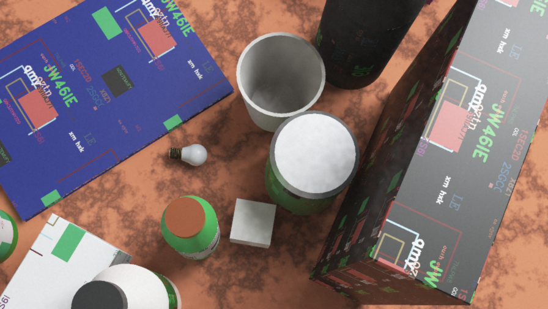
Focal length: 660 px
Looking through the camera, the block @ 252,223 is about 23.5 inches away.
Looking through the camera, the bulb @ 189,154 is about 24.6 inches away.
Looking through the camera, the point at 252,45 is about 22.5 inches away.
